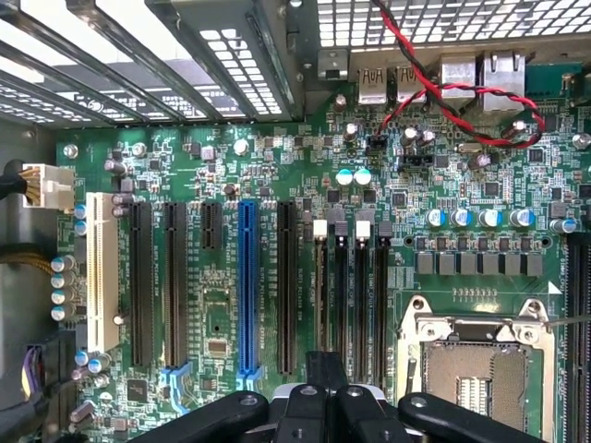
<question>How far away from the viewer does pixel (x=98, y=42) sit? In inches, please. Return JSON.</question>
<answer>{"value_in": 4.4}</answer>
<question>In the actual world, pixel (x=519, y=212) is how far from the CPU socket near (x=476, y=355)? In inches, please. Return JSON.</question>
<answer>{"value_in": 3.0}</answer>
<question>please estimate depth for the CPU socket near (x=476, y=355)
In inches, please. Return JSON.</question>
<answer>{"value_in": 7.2}</answer>
